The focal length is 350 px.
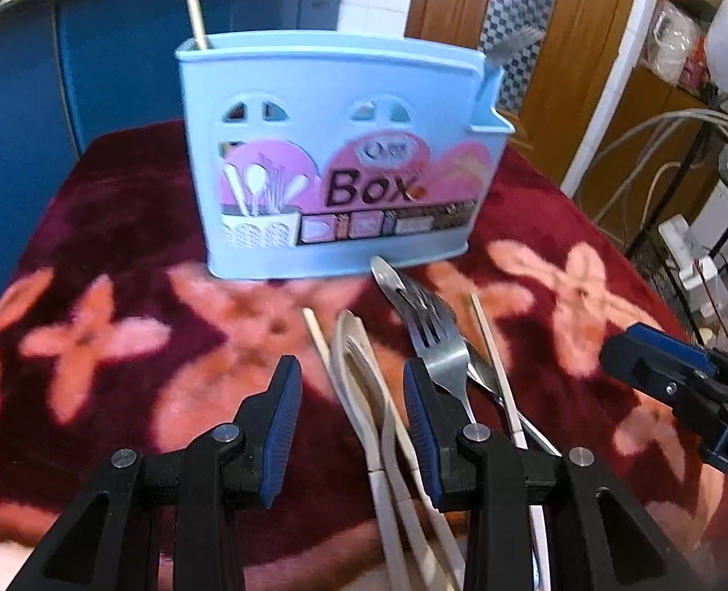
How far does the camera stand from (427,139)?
0.172 m

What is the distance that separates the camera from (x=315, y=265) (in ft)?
0.716

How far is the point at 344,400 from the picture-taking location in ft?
0.517

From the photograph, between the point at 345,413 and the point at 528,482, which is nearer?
the point at 528,482

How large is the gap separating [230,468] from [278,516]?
3.05 inches

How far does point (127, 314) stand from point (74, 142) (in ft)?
1.591

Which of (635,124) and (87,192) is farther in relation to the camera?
(635,124)

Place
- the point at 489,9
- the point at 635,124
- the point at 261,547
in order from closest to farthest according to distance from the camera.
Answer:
the point at 261,547 → the point at 635,124 → the point at 489,9

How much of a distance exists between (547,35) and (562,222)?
1268 mm

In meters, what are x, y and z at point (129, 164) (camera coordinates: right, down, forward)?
(-0.243, -0.133, 0.288)

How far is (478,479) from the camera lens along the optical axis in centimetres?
6.7

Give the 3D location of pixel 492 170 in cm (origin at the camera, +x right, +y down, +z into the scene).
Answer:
(8.4, -8.1, 21.0)

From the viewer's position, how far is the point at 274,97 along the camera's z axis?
135 mm

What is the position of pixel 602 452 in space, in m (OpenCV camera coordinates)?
(0.139, 0.094, 0.157)

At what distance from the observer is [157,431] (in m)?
0.137

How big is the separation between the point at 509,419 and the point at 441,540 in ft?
0.232

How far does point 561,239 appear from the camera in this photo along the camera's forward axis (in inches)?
11.90

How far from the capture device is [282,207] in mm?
180

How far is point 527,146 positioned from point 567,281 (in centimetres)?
140.4

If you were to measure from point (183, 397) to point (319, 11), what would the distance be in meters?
1.380

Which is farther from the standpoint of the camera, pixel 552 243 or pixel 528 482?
pixel 552 243

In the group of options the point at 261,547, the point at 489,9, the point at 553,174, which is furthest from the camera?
the point at 553,174

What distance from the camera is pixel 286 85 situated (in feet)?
0.434
